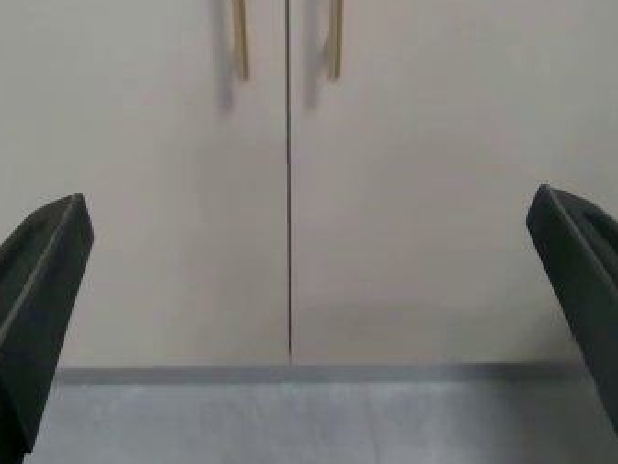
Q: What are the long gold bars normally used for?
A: They are handles for pulling the doors open.
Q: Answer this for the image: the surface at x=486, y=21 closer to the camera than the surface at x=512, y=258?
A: yes
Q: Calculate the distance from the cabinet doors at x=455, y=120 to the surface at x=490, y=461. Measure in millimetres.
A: 527 mm
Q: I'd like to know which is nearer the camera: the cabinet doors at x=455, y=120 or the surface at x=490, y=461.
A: the cabinet doors at x=455, y=120
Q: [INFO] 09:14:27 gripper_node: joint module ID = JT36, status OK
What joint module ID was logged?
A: JT36
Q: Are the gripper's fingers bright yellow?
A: No, they're black.
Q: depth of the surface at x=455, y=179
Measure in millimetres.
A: 654 mm
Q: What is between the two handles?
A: The dark vertical gap between the two doors is between the handles.
